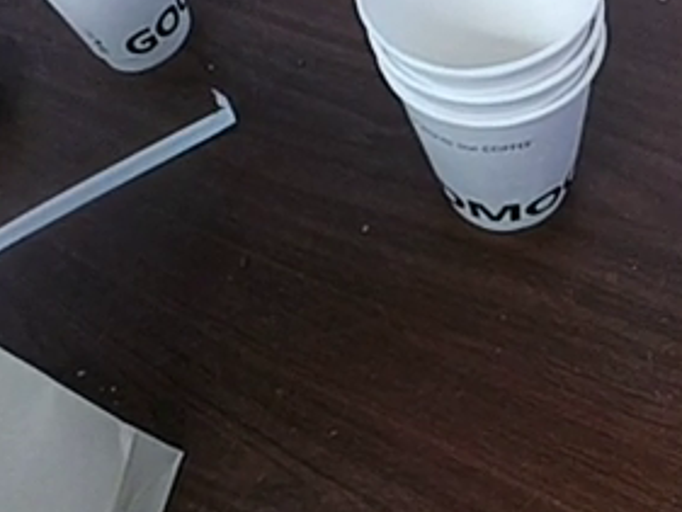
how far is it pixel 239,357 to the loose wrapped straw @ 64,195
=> 15.4 cm
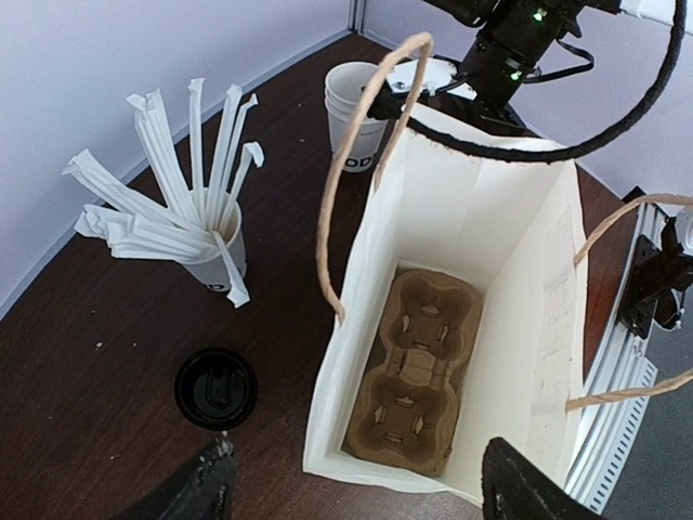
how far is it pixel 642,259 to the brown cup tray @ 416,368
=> 46.4 cm
